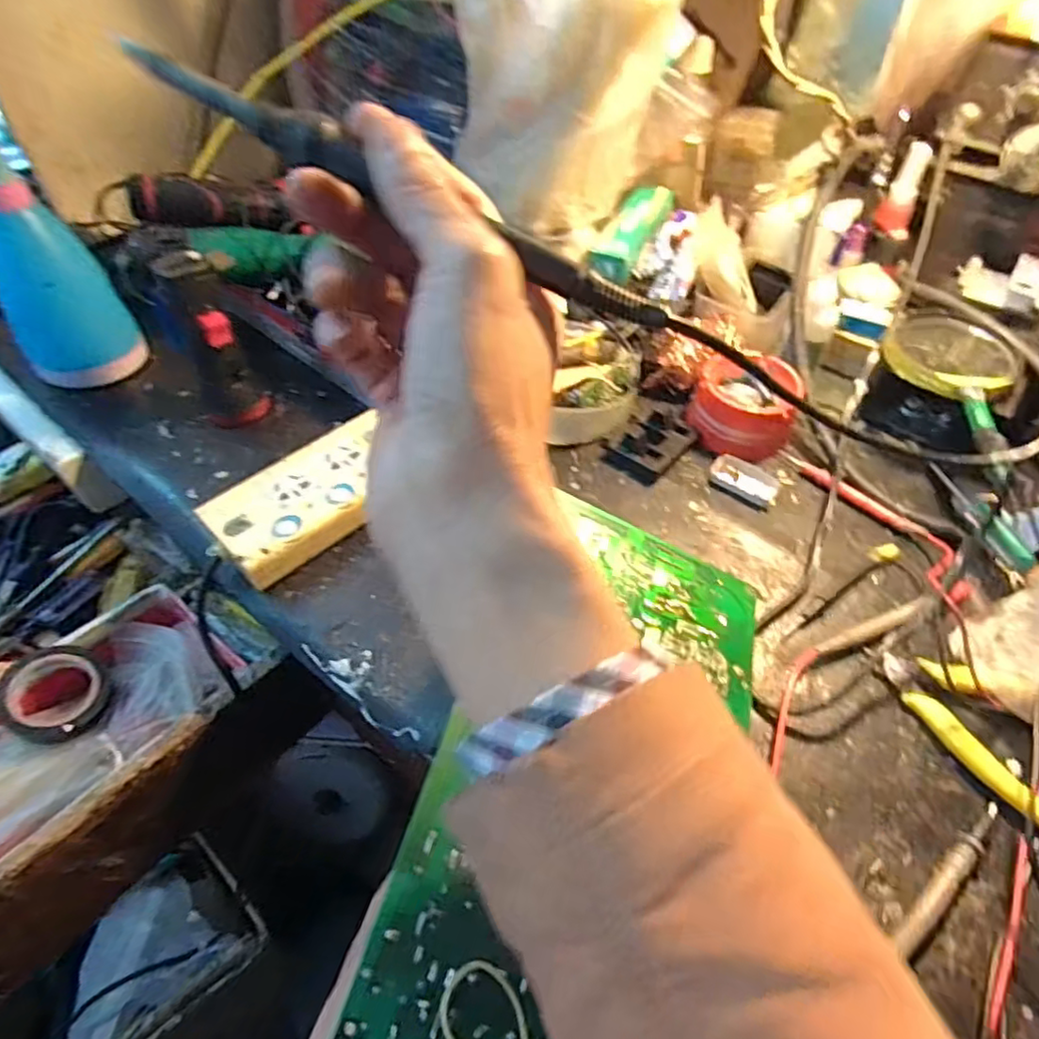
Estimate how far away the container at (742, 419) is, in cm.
52.9
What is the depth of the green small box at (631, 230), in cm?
60.3
